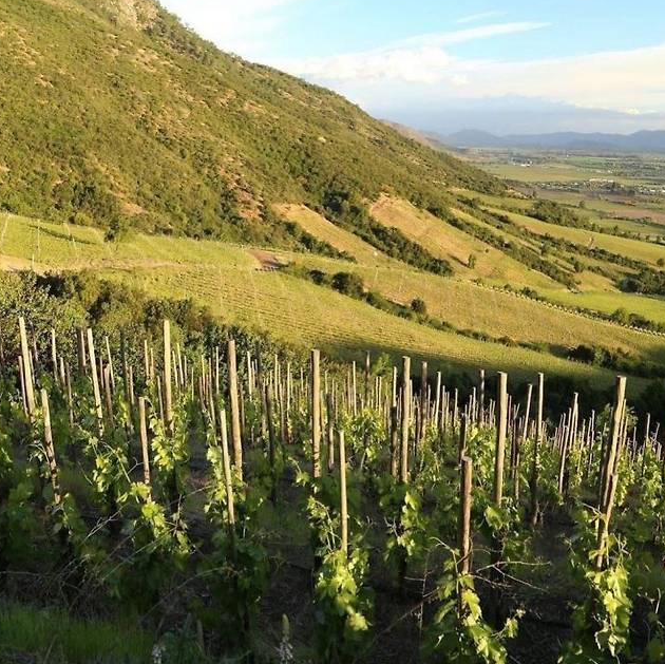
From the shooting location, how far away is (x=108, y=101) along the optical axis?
70.7 m

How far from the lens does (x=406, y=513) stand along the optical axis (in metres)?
6.63

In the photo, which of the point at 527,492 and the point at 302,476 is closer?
the point at 302,476

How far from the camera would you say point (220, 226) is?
64.3 metres

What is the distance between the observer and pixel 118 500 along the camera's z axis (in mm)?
6797

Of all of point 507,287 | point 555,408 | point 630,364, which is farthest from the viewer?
point 507,287

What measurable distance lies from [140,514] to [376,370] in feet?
71.5

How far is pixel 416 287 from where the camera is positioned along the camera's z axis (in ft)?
173

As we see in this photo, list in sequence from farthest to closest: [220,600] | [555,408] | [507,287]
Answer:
[507,287], [555,408], [220,600]

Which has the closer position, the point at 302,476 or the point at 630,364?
the point at 302,476

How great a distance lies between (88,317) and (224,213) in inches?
1528

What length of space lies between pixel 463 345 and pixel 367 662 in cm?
3736

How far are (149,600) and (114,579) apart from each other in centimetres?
48

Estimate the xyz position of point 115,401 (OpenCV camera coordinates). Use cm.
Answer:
(-465, 149, 1246)

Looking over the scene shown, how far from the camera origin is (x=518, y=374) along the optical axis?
38.2 meters

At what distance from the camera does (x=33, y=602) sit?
6.10 metres

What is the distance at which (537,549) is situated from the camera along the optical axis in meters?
10.0

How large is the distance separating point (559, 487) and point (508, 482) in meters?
2.11

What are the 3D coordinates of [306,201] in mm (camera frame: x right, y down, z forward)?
(-3464, -17549, 78153)

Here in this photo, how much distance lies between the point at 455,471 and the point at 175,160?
6490 centimetres

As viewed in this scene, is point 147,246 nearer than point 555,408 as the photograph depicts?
No

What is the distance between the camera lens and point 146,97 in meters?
76.9

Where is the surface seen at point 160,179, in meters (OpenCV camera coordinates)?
(-19.06, -16.89, 64.75)
